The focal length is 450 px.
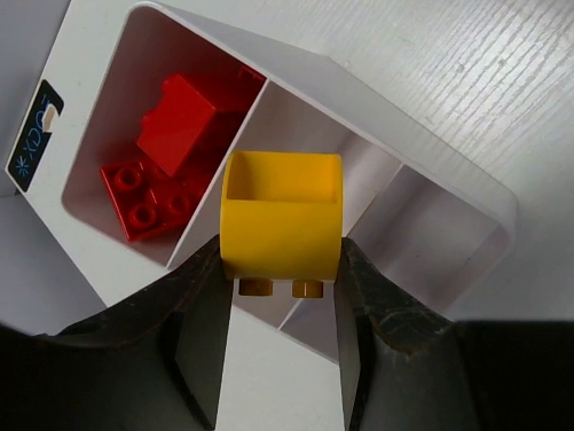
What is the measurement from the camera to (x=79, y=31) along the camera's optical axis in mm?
354

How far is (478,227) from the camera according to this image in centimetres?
23.1

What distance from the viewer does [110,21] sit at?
33.6 cm

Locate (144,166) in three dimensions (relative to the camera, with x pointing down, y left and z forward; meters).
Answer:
(-0.020, 0.058, 0.185)

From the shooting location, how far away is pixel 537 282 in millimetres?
225

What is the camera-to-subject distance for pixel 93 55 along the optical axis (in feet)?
1.157

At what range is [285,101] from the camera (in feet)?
0.543

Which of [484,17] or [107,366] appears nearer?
[107,366]

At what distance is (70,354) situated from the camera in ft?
0.150

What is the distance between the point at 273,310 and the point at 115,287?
9.31 inches

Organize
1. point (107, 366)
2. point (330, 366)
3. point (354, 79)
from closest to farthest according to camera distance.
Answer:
point (107, 366)
point (354, 79)
point (330, 366)

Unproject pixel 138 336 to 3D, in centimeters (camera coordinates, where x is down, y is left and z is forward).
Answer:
(1.8, 2.3, 6.9)

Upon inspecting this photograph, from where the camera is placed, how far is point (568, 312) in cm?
22.1

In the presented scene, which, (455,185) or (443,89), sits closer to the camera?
(455,185)

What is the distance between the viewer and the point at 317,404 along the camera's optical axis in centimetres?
30.9

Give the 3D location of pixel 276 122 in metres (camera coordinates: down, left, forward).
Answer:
(-0.036, 0.004, 0.172)

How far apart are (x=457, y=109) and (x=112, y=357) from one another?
0.710 ft

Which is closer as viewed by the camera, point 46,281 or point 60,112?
point 60,112

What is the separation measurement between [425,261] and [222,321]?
6.10 inches

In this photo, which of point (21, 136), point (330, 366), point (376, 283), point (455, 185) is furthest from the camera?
point (21, 136)

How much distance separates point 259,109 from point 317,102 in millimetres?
21

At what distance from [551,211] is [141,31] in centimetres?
20.0

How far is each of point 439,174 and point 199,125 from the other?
0.086 meters
